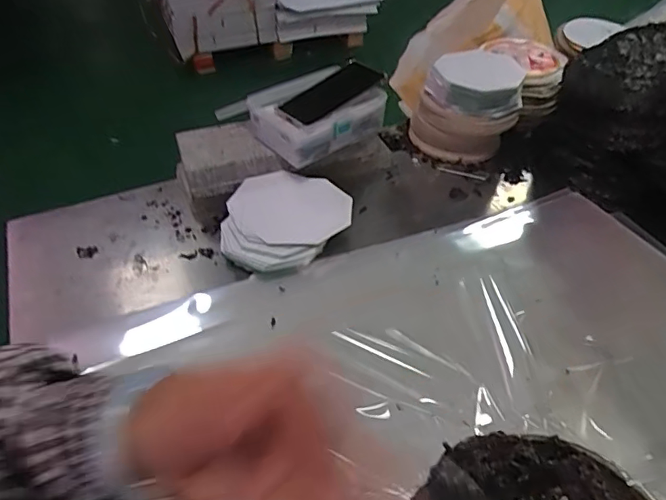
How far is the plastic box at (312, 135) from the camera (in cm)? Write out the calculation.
Opposite edges: (256, 139), (384, 89)
Actual size ~ 20.7 cm
Size in the image = sqrt((384 - 256)**2 + (139 - 89)**2) = 137 px
Focal length ~ 520 px
Depth = focal length * actual size / size in the image = 520 * 20.7 / 137 = 78.6 cm
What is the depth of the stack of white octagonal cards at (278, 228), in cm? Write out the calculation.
Opposite edges: (220, 223), (351, 223)
Actual size ~ 18.3 cm
Size in the image = 351 - 220 = 131 px
Depth = focal length * actual size / size in the image = 520 * 18.3 / 131 = 72.6 cm
